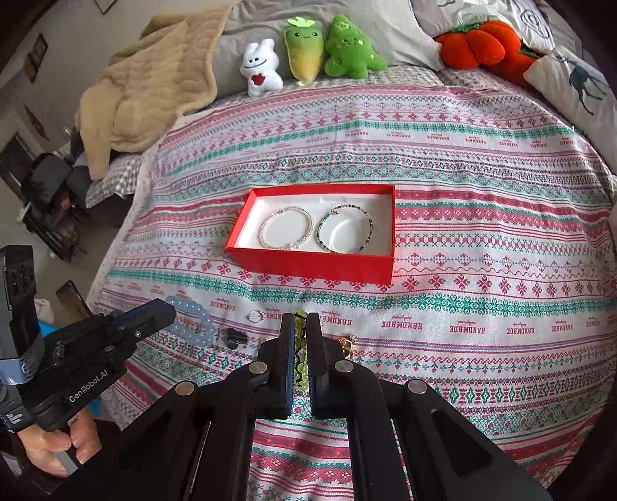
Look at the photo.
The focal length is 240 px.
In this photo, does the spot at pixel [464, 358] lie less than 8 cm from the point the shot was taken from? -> Nope.
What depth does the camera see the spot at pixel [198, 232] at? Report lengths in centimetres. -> Looking through the camera, the spot at pixel [198, 232] is about 35.2 cm away.
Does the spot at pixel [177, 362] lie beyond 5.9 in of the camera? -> Yep.
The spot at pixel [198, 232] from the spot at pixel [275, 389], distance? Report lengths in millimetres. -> As the crow flies, the spot at pixel [198, 232] to the spot at pixel [275, 389] is 333 mm.
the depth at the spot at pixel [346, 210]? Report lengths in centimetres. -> The spot at pixel [346, 210] is at a depth of 26.1 cm.
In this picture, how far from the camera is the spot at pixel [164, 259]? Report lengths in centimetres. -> From where the picture was taken, the spot at pixel [164, 259] is about 33.7 cm away.
